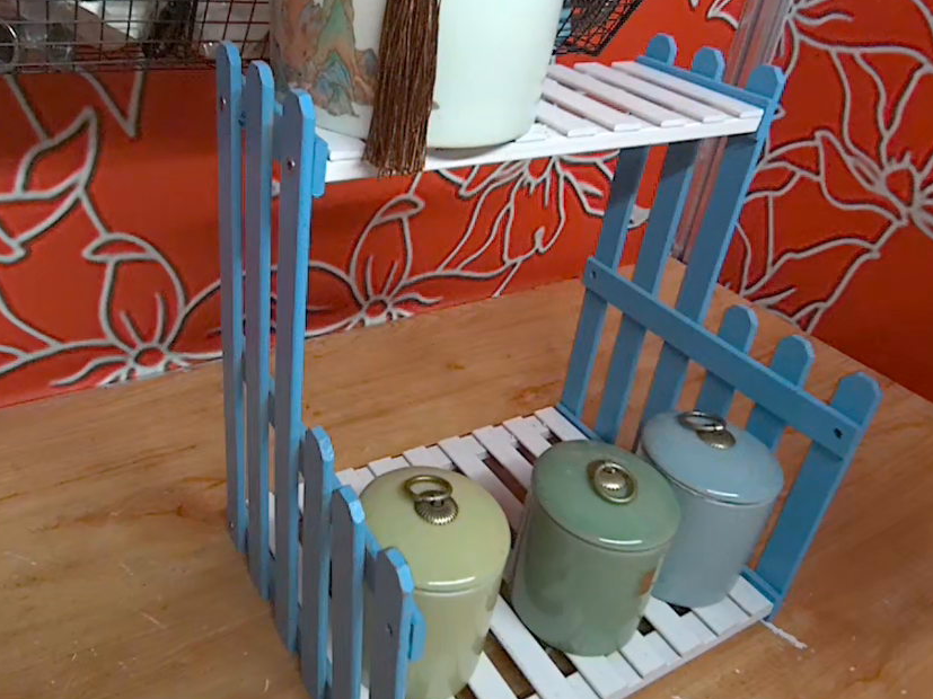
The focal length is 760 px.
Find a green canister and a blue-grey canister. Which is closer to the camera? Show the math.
Green canister: at (601, 520), depth ~ 39.3 cm
Blue-grey canister: at (714, 459), depth ~ 43.4 cm
Compare the depths: 39.3 < 43.4
Closer: green canister
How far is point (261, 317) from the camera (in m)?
0.371
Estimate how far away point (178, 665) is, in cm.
42.0
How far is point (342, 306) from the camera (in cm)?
75.4
